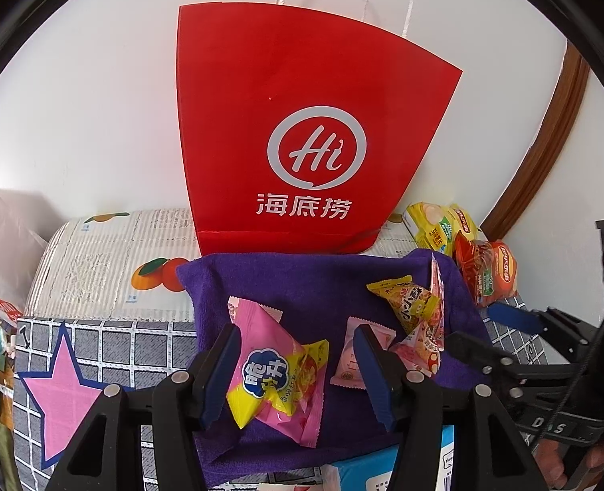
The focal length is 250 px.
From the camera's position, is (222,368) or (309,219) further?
(309,219)

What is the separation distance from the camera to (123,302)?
221 mm

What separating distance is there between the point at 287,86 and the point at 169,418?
0.19 m

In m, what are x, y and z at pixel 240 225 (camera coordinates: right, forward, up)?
(-0.064, 0.253, 0.021)

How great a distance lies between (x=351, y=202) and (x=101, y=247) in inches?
13.11

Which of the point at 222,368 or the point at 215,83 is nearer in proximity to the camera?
the point at 222,368

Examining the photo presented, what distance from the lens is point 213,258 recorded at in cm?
24.3

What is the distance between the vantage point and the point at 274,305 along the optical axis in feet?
0.82

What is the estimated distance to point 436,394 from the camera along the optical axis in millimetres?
61

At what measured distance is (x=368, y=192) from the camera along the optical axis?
239 millimetres

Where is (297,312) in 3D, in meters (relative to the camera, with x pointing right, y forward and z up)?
(-0.005, 0.254, -0.071)

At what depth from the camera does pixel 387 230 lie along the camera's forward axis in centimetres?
39.3

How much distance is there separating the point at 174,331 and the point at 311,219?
7.28 inches

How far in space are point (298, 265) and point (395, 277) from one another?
0.13 m

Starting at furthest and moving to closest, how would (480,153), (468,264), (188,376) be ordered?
(480,153) > (468,264) > (188,376)

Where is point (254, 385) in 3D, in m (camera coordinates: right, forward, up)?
(-0.033, 0.149, -0.097)

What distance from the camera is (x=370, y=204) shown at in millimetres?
254

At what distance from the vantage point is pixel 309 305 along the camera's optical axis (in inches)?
10.28

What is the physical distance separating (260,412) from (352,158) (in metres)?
0.23

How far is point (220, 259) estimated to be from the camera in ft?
0.80

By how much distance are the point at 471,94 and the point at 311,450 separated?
0.51 meters

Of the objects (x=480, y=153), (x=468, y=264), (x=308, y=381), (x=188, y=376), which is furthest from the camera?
(x=480, y=153)

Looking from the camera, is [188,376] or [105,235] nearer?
[188,376]
